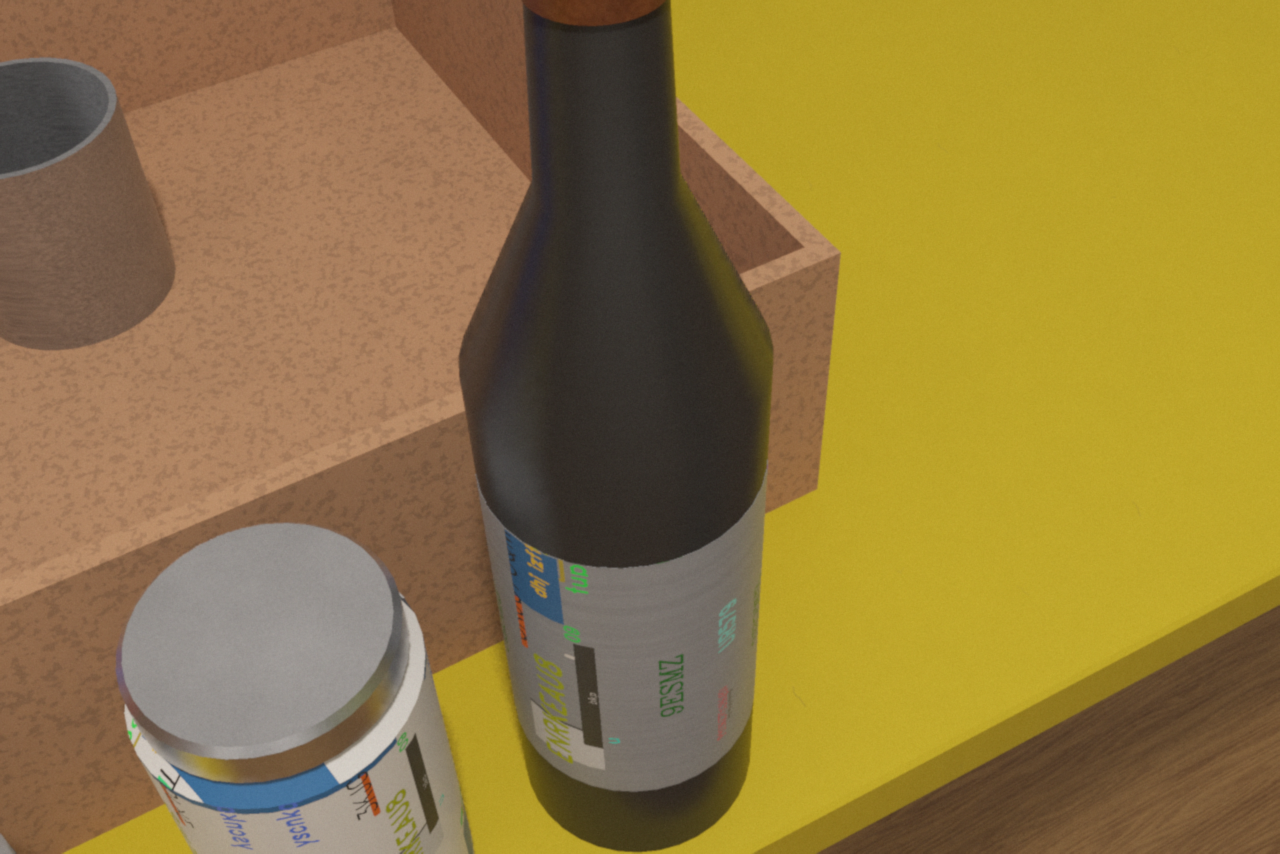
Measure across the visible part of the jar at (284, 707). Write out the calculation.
Physical span ≈ 7.4 cm
Edges: (133, 745), (431, 672)
Span in the image = √((431 − 133)² + (745 − 672)²) = 307 px
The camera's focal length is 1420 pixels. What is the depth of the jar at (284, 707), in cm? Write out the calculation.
Distance = focal length × physical span ÷ span in the image = 1420 × 7.4 ÷ 307 = 34.2 cm
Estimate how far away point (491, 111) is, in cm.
69.6
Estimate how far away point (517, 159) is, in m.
0.690
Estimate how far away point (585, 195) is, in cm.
28.9
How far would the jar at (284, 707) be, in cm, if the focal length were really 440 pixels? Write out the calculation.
Distance = focal length × physical span ÷ span in the image = 440 × 7.4 ÷ 307 = 10.6 cm
